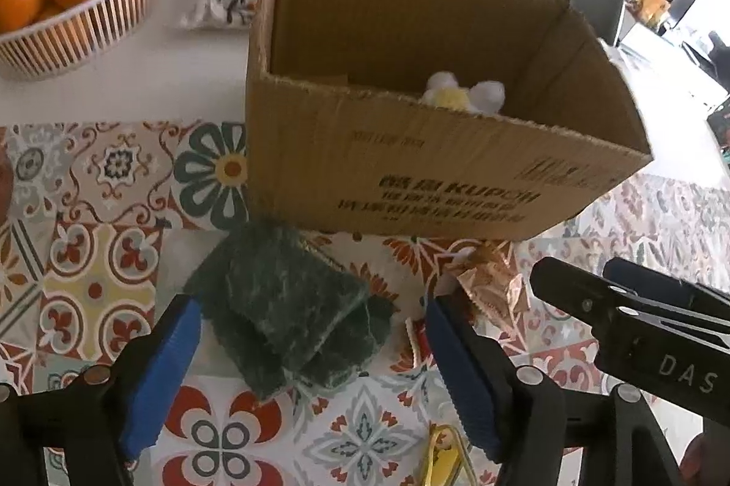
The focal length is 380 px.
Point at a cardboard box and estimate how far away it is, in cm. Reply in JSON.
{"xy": [383, 12], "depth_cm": 24.9}
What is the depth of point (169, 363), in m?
0.091
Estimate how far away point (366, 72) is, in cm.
31.0
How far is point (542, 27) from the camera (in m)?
0.240
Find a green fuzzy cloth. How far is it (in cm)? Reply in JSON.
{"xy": [284, 310], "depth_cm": 21.0}
